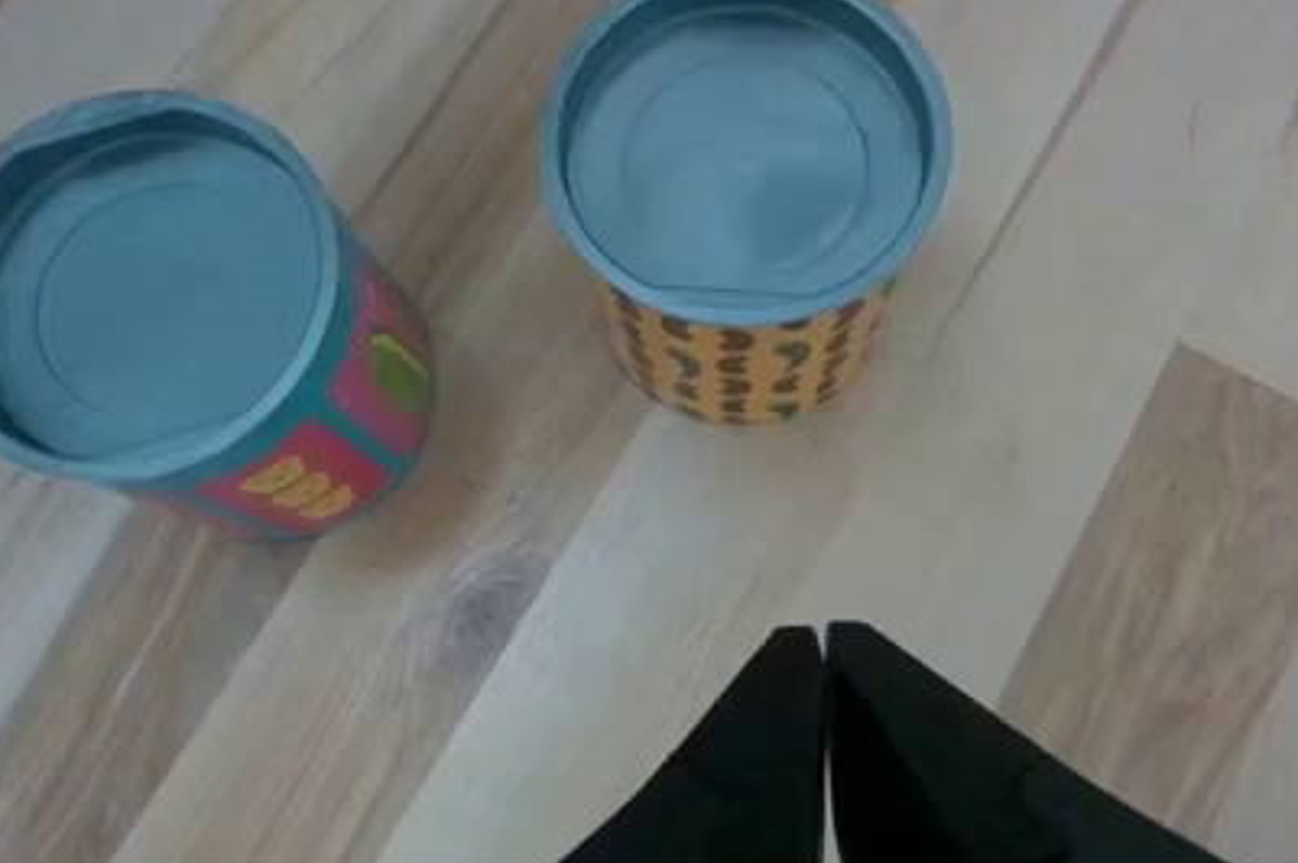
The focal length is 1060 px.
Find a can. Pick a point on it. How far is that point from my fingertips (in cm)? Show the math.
Where the fingertips would meet: at (821, 671), depth ≈ 11.0 cm
Can: at (176, 348), depth ≈ 16.5 cm
Forward = object depth - fingertip depth = 16.5 - 11.0 = 5.5 cm
Right of the fingertips ≈ -9.7 cm
Down from the fingertips ≈ -4.1 cm
Distance = sqrt(forward^2 + right^2 + down^2) = sqrt(5.5^2 + (-9.7)^2 + (-4.1)^2) = 11.9 cm
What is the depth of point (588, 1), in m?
0.235
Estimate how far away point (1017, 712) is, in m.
0.201
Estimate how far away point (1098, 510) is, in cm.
21.0
